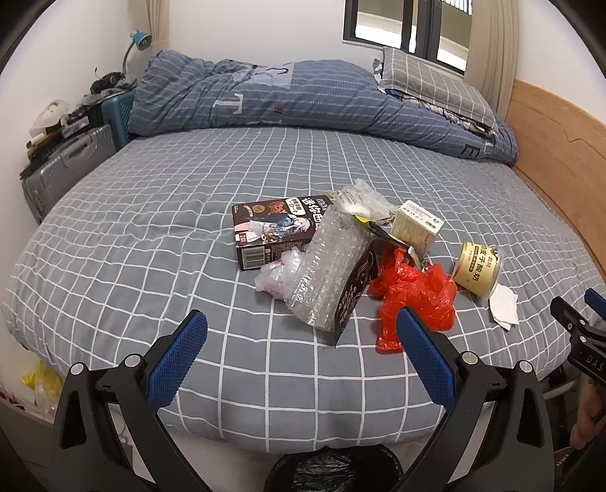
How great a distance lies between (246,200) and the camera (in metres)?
0.42

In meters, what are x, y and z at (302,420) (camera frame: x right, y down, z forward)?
(0.002, 0.166, 0.181)

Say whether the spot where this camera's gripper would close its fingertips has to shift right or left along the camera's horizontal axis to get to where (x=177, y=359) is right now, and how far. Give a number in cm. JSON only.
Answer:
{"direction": "left", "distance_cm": 4.9}

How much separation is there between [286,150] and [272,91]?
31.8cm

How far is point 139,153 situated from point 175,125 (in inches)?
8.61

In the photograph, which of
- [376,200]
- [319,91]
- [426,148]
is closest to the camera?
[376,200]

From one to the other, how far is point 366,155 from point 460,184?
1.073ft

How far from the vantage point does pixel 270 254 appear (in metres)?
0.29

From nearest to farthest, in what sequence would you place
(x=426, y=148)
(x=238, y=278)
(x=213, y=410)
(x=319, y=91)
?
(x=213, y=410), (x=238, y=278), (x=319, y=91), (x=426, y=148)

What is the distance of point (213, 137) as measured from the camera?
75.5 cm

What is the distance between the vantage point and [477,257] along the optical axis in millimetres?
259

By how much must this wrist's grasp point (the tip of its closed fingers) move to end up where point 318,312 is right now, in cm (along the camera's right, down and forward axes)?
(1.8, 2.9, 9.4)

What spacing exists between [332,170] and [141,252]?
1.527 feet

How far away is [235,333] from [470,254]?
12.73 inches

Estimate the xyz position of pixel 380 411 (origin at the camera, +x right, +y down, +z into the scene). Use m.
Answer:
(0.081, 0.165, 0.183)

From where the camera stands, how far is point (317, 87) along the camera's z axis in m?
0.73

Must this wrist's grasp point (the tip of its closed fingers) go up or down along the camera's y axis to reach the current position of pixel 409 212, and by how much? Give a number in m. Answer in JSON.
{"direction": "up", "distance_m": 0.089}

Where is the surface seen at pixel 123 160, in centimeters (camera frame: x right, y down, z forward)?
(-63.9, -31.9, 61.6)

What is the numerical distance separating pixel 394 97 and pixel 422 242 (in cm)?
81.7

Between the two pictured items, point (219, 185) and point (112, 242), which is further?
point (219, 185)

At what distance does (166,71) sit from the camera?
0.60 m

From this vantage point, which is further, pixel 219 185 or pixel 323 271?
pixel 219 185

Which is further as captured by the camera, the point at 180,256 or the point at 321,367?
the point at 180,256

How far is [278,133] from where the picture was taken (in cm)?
79.7

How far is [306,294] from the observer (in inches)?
9.04

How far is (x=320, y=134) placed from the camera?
79.9 centimetres

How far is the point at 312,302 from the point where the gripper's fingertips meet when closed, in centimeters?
9.8
